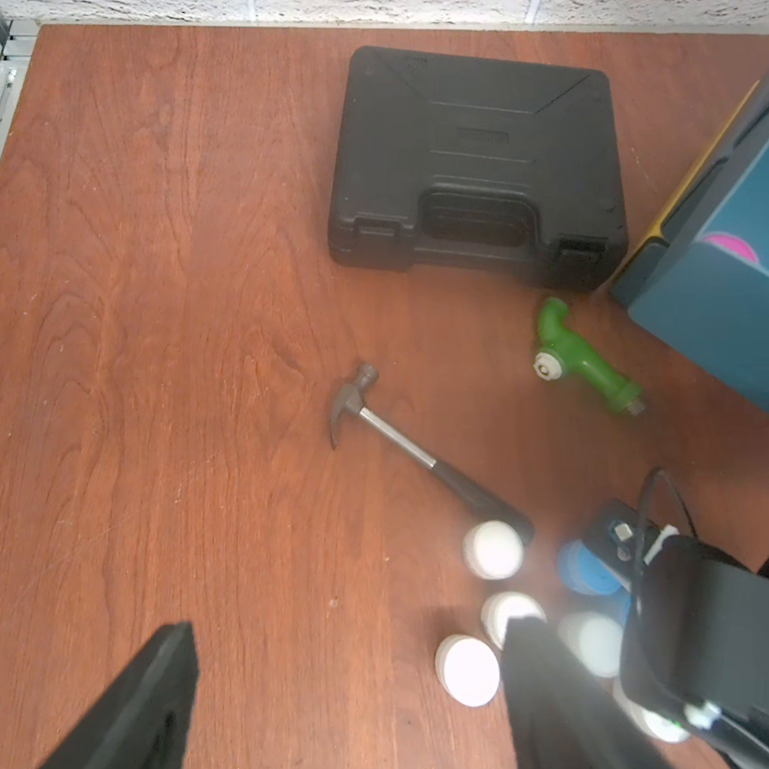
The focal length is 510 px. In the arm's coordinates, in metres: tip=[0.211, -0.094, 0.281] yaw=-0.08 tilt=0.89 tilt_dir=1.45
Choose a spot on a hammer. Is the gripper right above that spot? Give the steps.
Hammer: pixel (483, 502)
Going straight down, the gripper lands at: (336, 605)
Error right in the image ~ 0.105 m
Error up in the image ~ 0.063 m
Image right, in the arm's axes = (cos(yaw), sin(yaw)) = (cos(-0.08), sin(-0.08)) = (0.997, -0.080)
Image up, in the arm's axes = (-sin(yaw), cos(yaw)) = (0.080, 0.997)
Move = error right * image right + error up * image up = 0.105 * (0.997, -0.080) + 0.063 * (0.080, 0.997) = (0.110, 0.054) m
Goal = tip + move = (0.211, -0.094) + (0.110, 0.054) = (0.321, -0.040) m
Length of the move = sqrt(0.110**2 + 0.054**2) = 0.123 m
Lined up (within 0.02 m)? 0.123 >= 0.02, so no
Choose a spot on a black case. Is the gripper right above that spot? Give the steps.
Black case: pixel (478, 177)
Going straight down, the gripper lands at: (336, 605)
Error right in the image ~ 0.110 m
Error up in the image ~ 0.292 m
Image right, in the arm's axes = (cos(yaw), sin(yaw)) = (cos(-0.08), sin(-0.08)) = (0.997, -0.080)
Image up, in the arm's axes = (-sin(yaw), cos(yaw)) = (0.080, 0.997)
Move = error right * image right + error up * image up = 0.110 * (0.997, -0.080) + 0.292 * (0.080, 0.997) = (0.133, 0.282) m
Goal = tip + move = (0.211, -0.094) + (0.133, 0.282) = (0.344, 0.188) m
Length of the move = sqrt(0.133**2 + 0.282**2) = 0.312 m
Lined up (within 0.02 m)? 0.312 >= 0.02, so no
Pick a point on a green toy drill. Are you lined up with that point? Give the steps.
Green toy drill: pixel (564, 354)
Going straight down, the gripper lands at: (336, 605)
Error right in the image ~ 0.177 m
Error up in the image ~ 0.167 m
Image right, in the arm's axes = (cos(yaw), sin(yaw)) = (cos(-0.08), sin(-0.08)) = (0.997, -0.080)
Image up, in the arm's axes = (-sin(yaw), cos(yaw)) = (0.080, 0.997)
Move = error right * image right + error up * image up = 0.177 * (0.997, -0.080) + 0.167 * (0.080, 0.997) = (0.190, 0.152) m
Goal = tip + move = (0.211, -0.094) + (0.190, 0.152) = (0.401, 0.058) m
Length of the move = sqrt(0.190**2 + 0.152**2) = 0.243 m
Lined up (within 0.02 m)? 0.243 >= 0.02, so no
